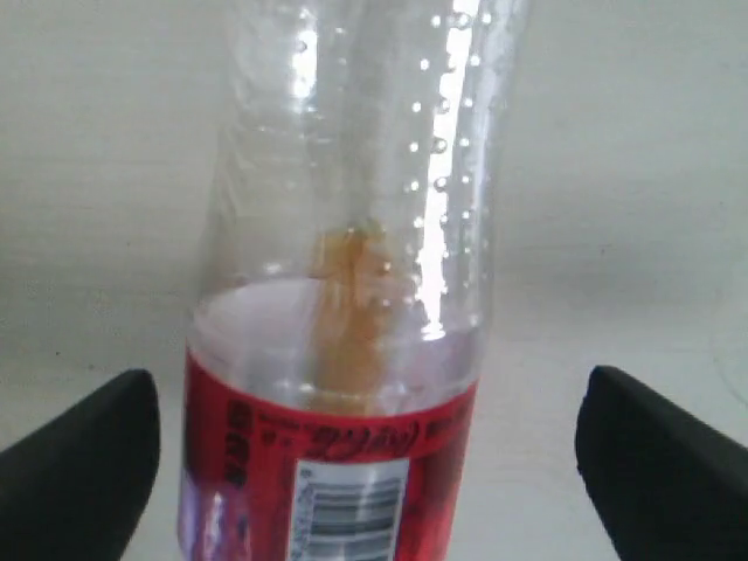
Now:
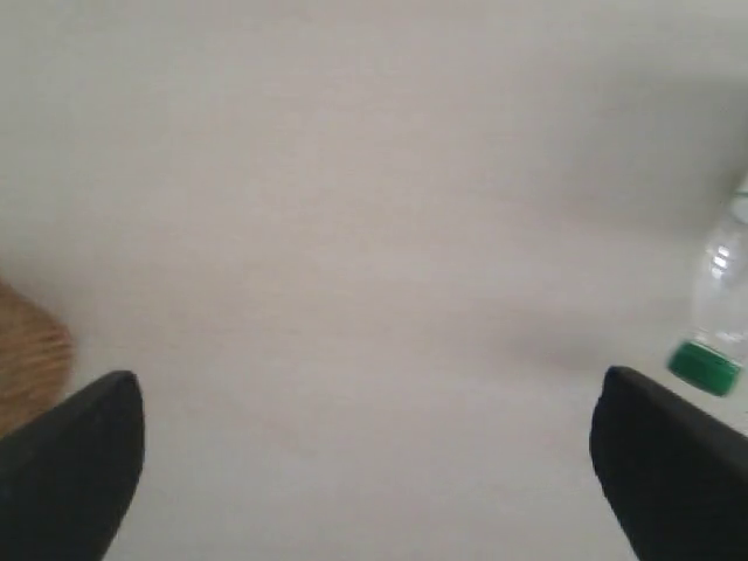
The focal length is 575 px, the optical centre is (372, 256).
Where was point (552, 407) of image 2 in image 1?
[539, 398]
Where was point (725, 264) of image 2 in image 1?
out of view
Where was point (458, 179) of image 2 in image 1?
out of view
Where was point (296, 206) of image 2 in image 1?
out of view
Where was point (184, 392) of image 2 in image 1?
out of view
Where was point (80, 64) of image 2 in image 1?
out of view
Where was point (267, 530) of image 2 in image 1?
out of view
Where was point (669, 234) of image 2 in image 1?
out of view
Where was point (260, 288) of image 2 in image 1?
out of view
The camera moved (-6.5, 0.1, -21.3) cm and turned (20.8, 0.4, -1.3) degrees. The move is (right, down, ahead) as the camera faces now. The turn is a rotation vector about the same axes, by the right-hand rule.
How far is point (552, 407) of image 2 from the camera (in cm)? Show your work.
In image 1: (539, 398)
Lens distortion: small
Corrected for the turn = (539, 398) rotated by (-20.8, -0.4, 1.3) degrees = (558, 658)
Disparity in y = 658 − 407 = 251 px
Pixels from centre = 658 − 256 = 402 px
Depth = (focal length × move down − pixels from centre × move ahead) / disparity = (575 × 0.1 − 402 × (-21.3)) / 251 = (57.5 − (-8562.6)) / 251 = 8620.1 / 251 = 34.3 cm
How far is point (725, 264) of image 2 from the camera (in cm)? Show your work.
In image 1: out of view, so can't triangulate
Estimated depth ≈ 33.5 cm
